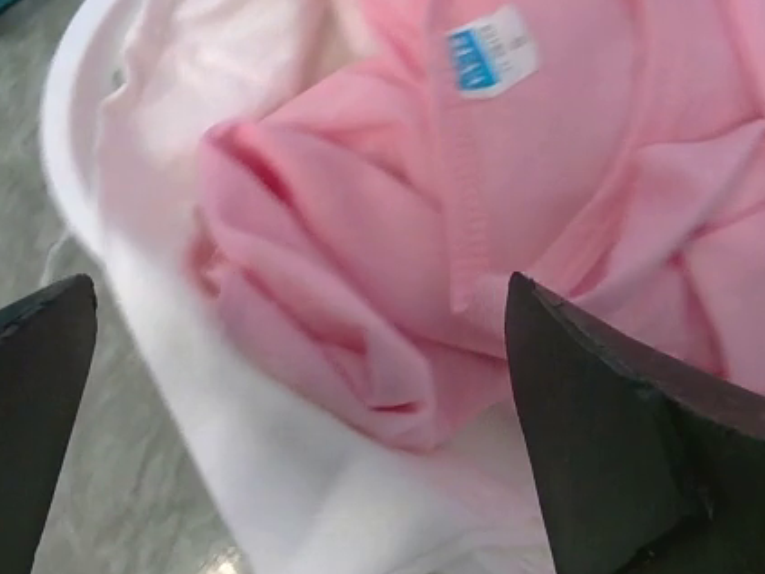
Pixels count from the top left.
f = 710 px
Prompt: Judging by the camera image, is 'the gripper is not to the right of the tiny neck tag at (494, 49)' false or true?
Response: True.

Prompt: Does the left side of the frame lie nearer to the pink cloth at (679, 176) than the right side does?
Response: No.

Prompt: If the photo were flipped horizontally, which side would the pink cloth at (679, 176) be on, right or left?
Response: Left.

